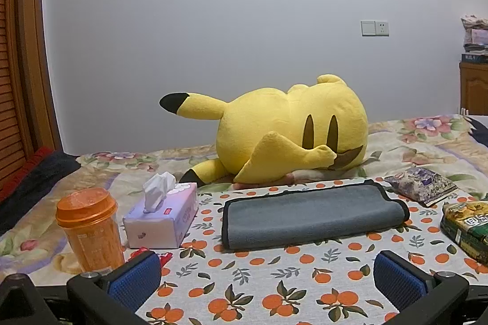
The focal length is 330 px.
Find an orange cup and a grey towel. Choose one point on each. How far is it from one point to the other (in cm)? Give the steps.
Orange cup: at (90, 229), depth ≈ 34.2 cm
Grey towel: at (312, 213), depth ≈ 55.1 cm
Difference in the image plane ≈ 28.1 cm
Depth difference = 55.1 − 34.2 = 20.9 cm
Total distance = √(difference in the image plane² + depth difference²) = √(28.1² + 20.9²) = 35.0 cm
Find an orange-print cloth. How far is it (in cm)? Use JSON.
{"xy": [288, 291], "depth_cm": 38.6}
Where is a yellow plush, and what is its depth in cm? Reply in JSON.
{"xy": [293, 131], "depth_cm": 77.6}
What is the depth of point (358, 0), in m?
1.643
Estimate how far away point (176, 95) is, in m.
0.778
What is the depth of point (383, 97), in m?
1.842
